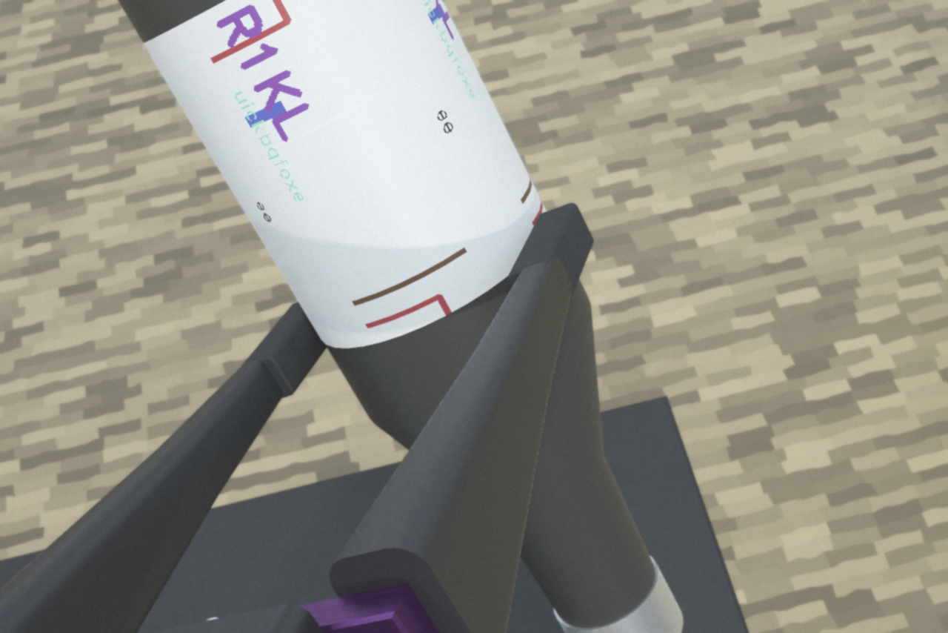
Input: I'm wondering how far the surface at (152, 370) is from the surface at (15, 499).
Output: 0.23 metres.
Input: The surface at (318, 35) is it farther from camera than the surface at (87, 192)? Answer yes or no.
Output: No.
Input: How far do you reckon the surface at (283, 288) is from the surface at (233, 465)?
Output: 1.33 metres.
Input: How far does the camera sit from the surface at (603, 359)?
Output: 1.44 metres.
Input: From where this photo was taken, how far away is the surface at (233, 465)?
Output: 0.23 metres.
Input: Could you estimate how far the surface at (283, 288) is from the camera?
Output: 1.55 metres.
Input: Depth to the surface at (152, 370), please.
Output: 1.50 metres.
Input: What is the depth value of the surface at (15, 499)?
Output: 1.43 metres.
